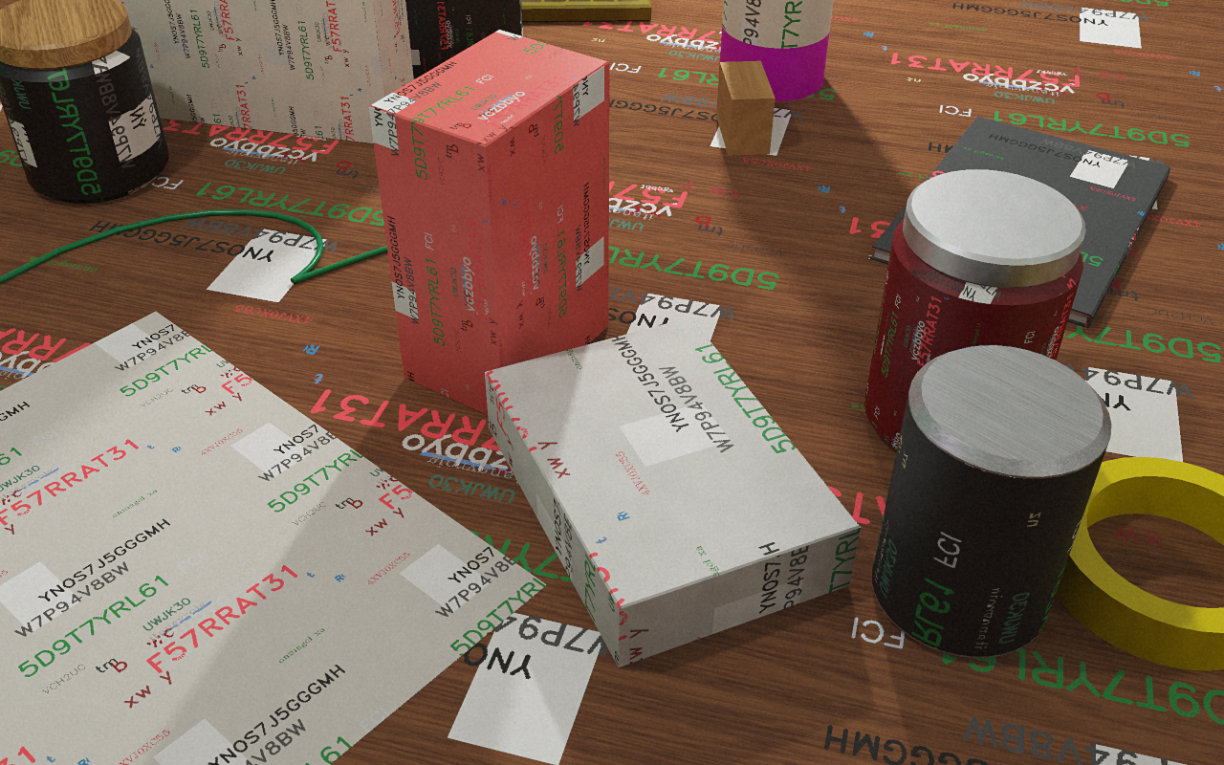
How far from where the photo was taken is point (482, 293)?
0.58 m

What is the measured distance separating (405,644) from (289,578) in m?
0.07

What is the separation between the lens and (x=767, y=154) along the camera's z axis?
82.8 centimetres

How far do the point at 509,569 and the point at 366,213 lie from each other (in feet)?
1.01

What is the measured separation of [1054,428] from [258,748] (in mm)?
321

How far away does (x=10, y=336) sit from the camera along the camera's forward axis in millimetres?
674

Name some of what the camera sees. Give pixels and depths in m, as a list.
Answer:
- block (745, 108): 0.806 m
- jar (79, 99): 0.730 m

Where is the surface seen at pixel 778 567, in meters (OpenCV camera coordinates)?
(0.068, 0.075, 0.512)

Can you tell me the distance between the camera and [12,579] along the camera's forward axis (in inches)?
21.37

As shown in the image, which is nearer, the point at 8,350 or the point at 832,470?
the point at 832,470

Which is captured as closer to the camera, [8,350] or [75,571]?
[75,571]

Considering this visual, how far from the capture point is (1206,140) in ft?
2.78

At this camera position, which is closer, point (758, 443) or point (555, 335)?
point (758, 443)

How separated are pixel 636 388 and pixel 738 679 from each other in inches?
5.78

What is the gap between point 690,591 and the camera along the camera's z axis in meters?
0.50

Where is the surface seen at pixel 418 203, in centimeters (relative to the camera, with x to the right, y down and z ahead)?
(-8.7, -8.1, 56.7)

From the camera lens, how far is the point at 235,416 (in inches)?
24.61

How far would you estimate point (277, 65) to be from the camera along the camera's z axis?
32.01 inches
